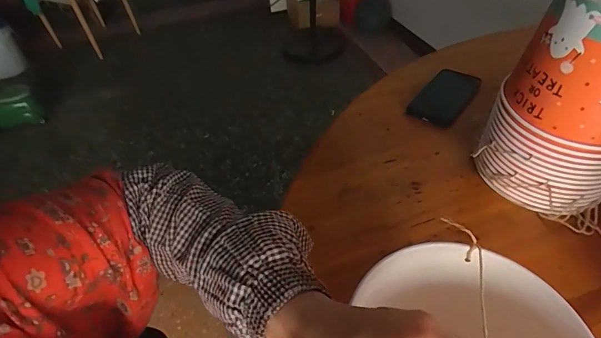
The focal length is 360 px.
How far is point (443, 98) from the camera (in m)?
0.629
